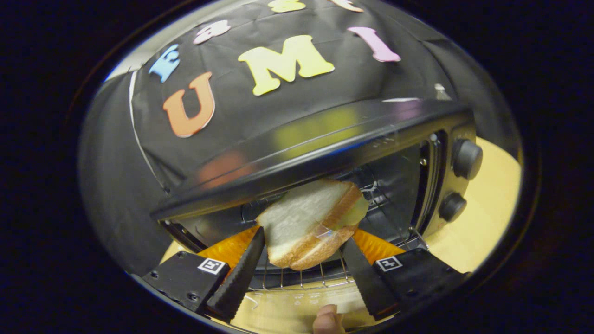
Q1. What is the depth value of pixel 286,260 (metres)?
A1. 0.12

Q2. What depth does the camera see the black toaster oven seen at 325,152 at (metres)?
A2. 0.08

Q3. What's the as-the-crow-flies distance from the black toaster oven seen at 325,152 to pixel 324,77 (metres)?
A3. 0.55

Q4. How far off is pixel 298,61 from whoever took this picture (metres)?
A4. 0.43

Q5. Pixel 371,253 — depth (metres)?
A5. 0.09

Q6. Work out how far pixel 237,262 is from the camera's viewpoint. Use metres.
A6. 0.08

